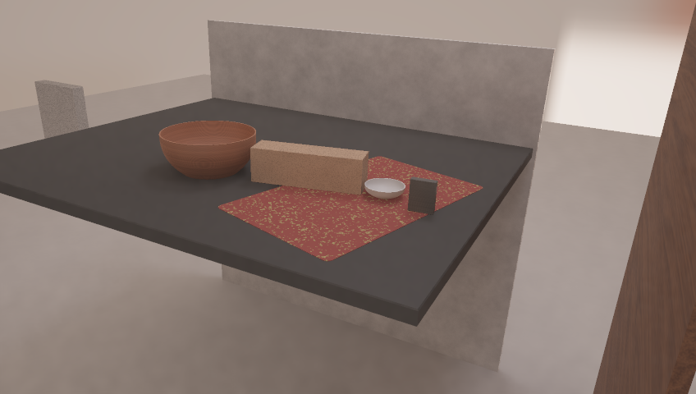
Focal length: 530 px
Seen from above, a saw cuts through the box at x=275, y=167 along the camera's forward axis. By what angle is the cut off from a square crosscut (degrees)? 14°
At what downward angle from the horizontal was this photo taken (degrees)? 22°
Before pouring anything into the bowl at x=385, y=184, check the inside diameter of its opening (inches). 3 in
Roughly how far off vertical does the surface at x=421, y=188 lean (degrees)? 0°
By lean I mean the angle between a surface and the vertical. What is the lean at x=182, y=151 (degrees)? 5°
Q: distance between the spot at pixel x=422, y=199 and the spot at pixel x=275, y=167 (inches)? 13 in
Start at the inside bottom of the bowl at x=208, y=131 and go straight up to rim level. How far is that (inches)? 3 in
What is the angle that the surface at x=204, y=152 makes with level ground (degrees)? 86°
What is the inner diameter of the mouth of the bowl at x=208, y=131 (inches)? 8 in
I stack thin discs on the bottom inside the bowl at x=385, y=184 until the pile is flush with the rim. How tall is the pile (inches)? 1 in
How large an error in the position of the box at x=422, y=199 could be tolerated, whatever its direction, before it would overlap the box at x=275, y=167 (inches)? 4 in
